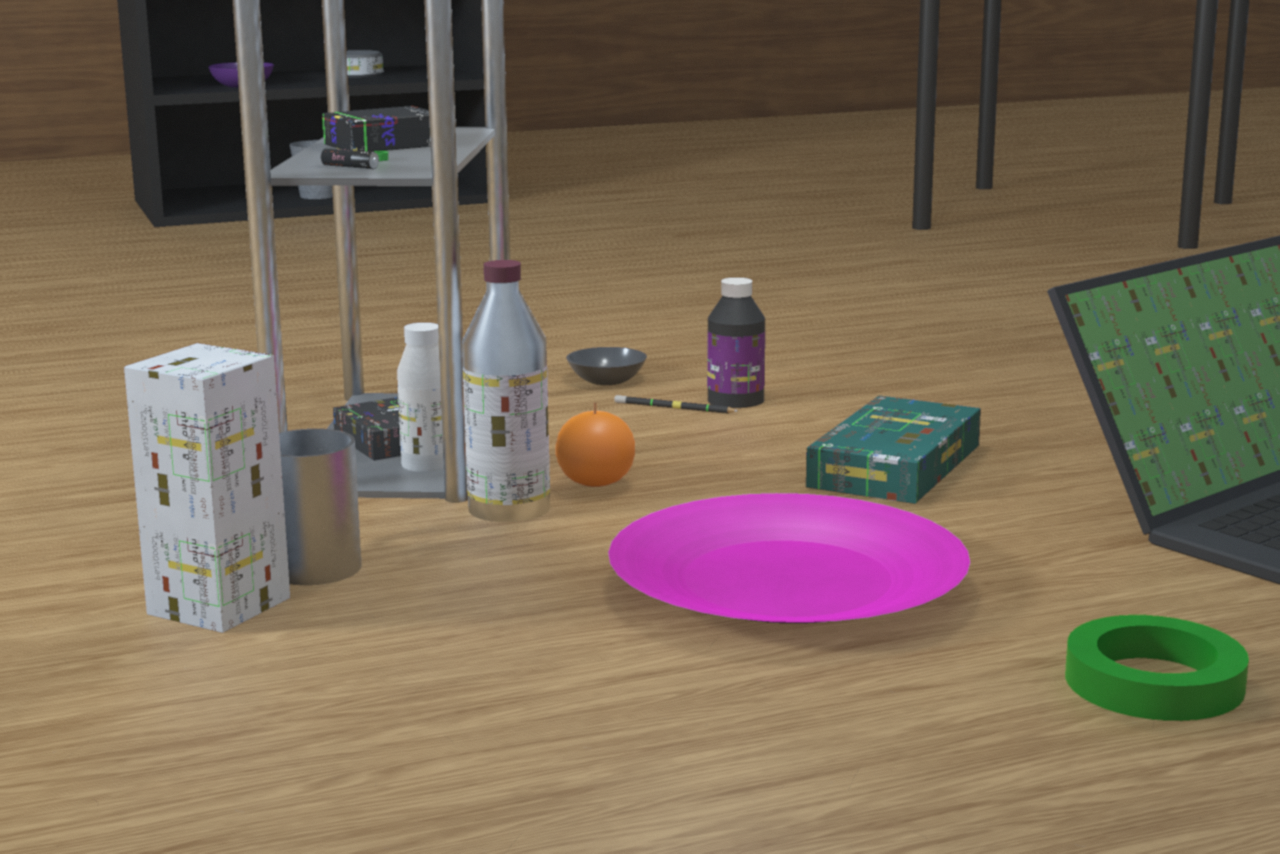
Q1. Find the depth of the plate at (x=789, y=557). [m] Just the number.
A1. 1.41

Q2. Find the depth of the bottle at (x=420, y=399). [m] Just the number.
A2. 1.59

Q3. Find the depth of the pen at (x=674, y=404). [m] Just the number.
A3. 1.81

Q4. Find the depth of pixel (x=850, y=407). [m] Just the number.
A4. 1.81

Q5. Find the depth of pixel (x=556, y=404). [m] Just the number.
A5. 1.83

Q6. Find the depth of pixel (x=501, y=185). [m] Just the number.
A6. 1.77

Q7. Give me the depth of pixel (x=1112, y=354). [m] Just the number.
A7. 1.48

